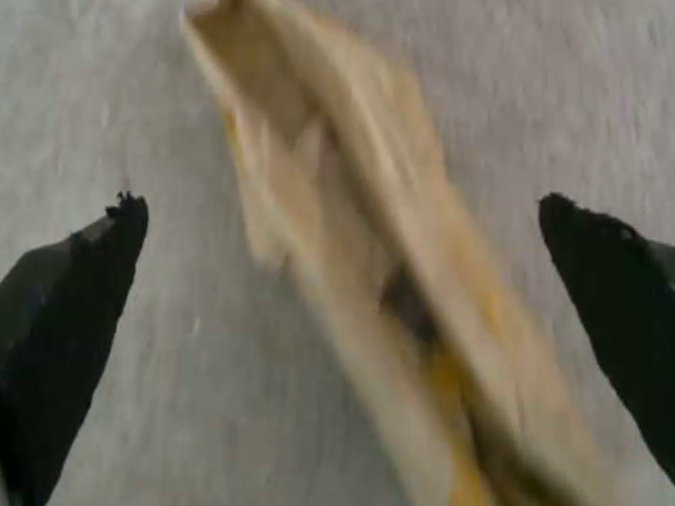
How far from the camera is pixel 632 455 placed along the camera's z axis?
204mm

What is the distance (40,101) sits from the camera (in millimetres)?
195

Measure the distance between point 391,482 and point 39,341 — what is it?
152 mm

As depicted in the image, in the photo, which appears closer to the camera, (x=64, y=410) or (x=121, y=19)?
(x=64, y=410)

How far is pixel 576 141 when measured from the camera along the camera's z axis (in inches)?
8.18

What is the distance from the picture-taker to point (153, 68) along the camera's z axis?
0.198 m

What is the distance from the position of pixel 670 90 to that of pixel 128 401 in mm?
246

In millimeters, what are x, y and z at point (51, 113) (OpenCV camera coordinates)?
(-121, -44, 195)

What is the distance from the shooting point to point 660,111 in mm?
210

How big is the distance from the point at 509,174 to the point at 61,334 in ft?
0.576

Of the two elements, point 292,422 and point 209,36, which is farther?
point 292,422

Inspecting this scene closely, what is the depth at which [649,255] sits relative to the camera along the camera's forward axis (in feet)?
0.312

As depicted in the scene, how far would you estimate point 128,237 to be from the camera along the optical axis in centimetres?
11.0

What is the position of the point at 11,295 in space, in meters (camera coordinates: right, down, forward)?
(-0.057, 0.006, 0.081)

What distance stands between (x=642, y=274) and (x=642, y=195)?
5.36 inches

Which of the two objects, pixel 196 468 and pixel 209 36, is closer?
pixel 209 36

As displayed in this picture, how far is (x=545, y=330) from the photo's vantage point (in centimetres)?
20.4

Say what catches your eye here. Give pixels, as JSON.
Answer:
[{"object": "bag", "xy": [385, 293]}]
